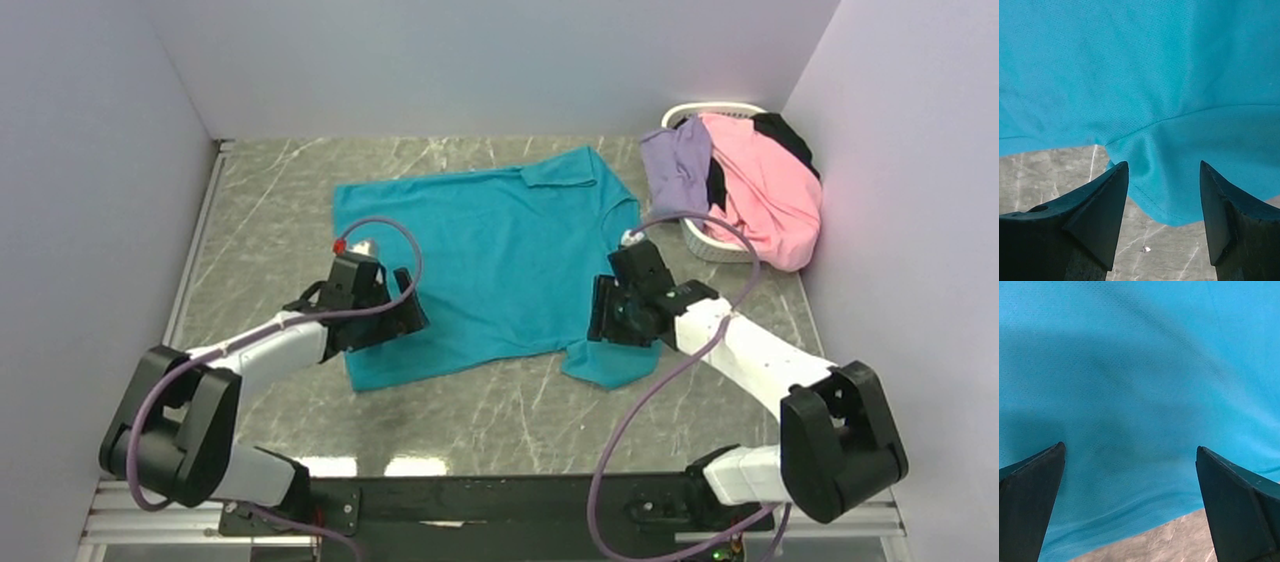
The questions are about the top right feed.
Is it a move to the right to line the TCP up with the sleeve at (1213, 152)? yes
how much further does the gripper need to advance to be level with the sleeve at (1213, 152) Counting only the direction the gripper points, the sleeve at (1213, 152) is ahead of the jaw tips by 31 mm.
